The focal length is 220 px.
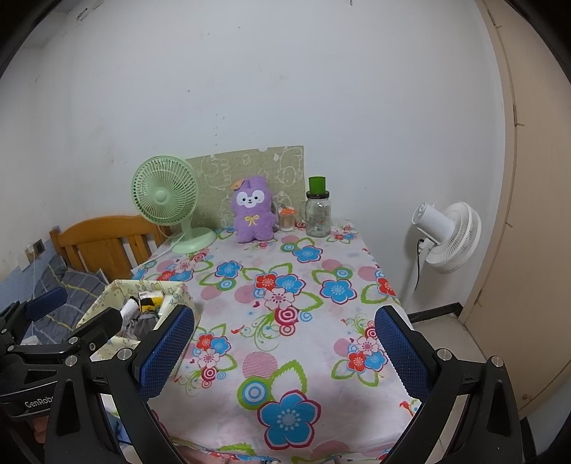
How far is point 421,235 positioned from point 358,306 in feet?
2.193

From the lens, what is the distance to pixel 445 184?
2.442ft

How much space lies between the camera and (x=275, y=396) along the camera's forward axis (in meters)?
0.266

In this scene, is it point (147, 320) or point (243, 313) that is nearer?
point (147, 320)

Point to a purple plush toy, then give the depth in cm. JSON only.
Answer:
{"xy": [253, 210], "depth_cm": 69.1}

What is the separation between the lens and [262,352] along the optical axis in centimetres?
34.3

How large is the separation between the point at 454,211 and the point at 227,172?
34.31 inches

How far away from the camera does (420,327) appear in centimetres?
113.1

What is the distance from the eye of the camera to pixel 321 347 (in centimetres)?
34.1

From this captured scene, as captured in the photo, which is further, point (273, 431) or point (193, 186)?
point (193, 186)

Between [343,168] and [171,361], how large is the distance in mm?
784

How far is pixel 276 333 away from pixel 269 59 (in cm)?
81.3

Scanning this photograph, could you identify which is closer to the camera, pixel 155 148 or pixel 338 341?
pixel 338 341

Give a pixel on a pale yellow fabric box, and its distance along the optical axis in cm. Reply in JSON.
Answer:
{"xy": [142, 306], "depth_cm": 33.4}

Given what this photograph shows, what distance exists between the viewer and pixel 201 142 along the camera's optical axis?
692 mm

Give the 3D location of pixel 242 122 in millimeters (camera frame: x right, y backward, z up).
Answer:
(-143, -665, 419)

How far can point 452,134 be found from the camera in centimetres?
63.7

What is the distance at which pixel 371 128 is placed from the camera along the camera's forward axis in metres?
0.667

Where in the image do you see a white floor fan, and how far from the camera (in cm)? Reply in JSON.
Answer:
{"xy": [445, 235], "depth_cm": 64.1}

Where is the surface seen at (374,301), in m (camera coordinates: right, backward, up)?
(0.191, -0.424, -0.120)

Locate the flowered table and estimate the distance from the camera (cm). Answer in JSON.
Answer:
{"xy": [285, 296], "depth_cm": 46.8}
